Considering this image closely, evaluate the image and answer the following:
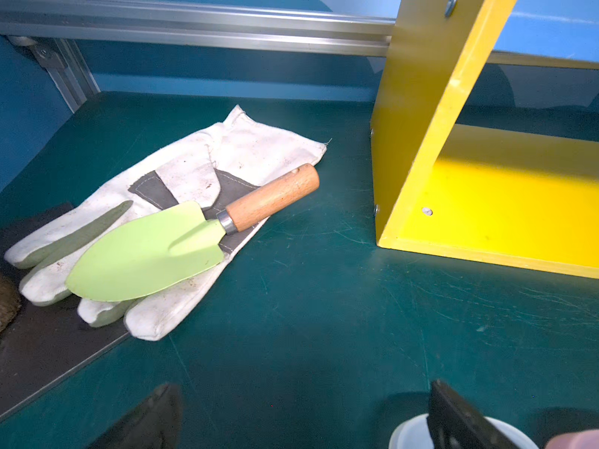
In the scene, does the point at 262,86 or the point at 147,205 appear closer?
the point at 147,205

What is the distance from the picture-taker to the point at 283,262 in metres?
0.203

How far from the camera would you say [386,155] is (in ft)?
0.750

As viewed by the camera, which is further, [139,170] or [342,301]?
[139,170]

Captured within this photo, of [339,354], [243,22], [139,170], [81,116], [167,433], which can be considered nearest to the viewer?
[167,433]

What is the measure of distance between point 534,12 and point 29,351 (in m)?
0.303

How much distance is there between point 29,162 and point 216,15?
247 mm

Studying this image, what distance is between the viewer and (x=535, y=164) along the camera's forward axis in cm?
28.5

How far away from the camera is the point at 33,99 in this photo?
29.9cm

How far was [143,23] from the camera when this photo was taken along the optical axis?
0.970 ft

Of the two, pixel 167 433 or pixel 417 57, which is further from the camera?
pixel 417 57

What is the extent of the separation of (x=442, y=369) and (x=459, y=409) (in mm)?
107

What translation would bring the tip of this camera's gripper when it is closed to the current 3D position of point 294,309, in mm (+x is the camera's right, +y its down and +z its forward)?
(-6, 1, 88)

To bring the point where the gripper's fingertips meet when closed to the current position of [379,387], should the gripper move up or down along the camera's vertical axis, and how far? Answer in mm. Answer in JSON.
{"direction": "down", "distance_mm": 37}

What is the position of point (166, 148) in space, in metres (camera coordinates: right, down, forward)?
(-0.135, -0.071, 0.263)

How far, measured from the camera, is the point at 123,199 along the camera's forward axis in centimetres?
22.2

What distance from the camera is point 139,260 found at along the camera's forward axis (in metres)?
0.179

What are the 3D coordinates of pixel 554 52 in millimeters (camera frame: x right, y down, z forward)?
(106, -66, 108)

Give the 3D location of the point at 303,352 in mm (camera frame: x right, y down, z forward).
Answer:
(3, 79, 160)

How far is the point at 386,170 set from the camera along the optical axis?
0.221 m

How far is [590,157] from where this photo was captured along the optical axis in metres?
0.298

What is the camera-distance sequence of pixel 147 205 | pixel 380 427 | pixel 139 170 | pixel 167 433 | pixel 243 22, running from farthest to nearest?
pixel 243 22 > pixel 139 170 > pixel 147 205 > pixel 380 427 > pixel 167 433

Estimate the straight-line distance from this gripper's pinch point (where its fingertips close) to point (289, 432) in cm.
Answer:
6.6

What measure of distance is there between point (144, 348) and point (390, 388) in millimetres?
157

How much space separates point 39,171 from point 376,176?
1.110 feet

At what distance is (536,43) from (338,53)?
0.807ft

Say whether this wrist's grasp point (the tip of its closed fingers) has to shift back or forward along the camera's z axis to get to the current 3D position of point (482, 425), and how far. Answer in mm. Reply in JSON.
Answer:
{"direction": "back", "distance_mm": 30}
